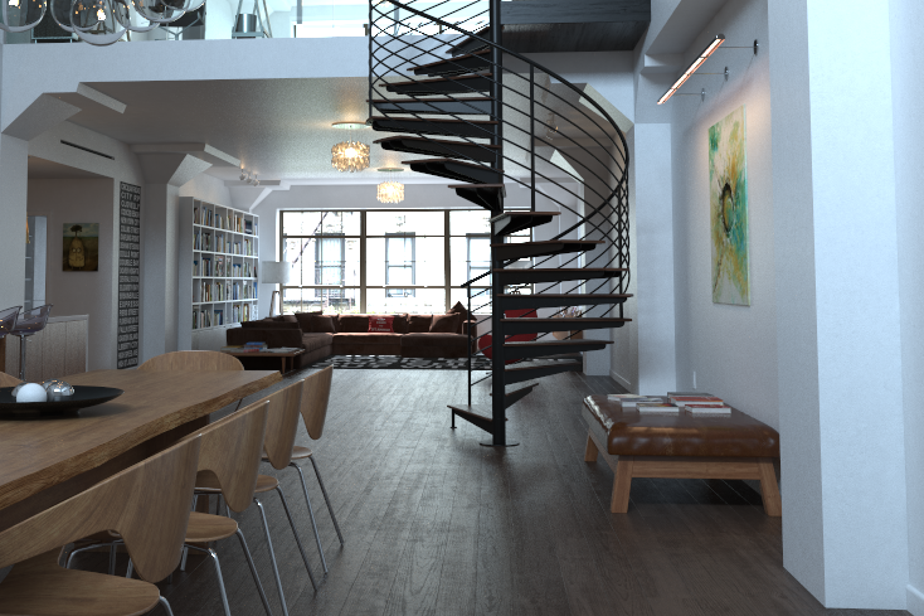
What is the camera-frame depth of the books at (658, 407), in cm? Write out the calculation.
Edges: (636, 408), (679, 408)
Real span across the line of sight ≈ 24.9 cm
Span in pixels = 679 − 636 = 43 px
Focal length ≈ 1120 px
Depth = focal length × real span ÷ span in pixels = 1120 × 24.9 ÷ 43 = 648.6 cm
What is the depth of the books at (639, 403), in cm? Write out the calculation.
Edges: (620, 403), (662, 403)
Real span across the line of sight ≈ 25.5 cm
Span in pixels = 662 − 620 = 42 px
Depth = focal length × real span ÷ span in pixels = 1120 × 25.5 ÷ 42 = 680.0 cm
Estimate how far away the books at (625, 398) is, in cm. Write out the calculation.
Edges: (607, 397), (648, 398)
Real span across the line of sight ≈ 26.2 cm
Span in pixels = √((648 − 607)² + (398 − 397)²) = 41 px
Depth = focal length × real span ÷ span in pixels = 1120 × 26.2 ÷ 41 = 715.7 cm
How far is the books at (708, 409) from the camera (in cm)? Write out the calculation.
Edges: (685, 410), (731, 409)
Real span across the line of sight ≈ 26.6 cm
Span in pixels = √((731 − 685)² + (410 − 409)²) = 46 px
Depth = focal length × real span ÷ span in pixels = 1120 × 26.6 ÷ 46 = 647.7 cm
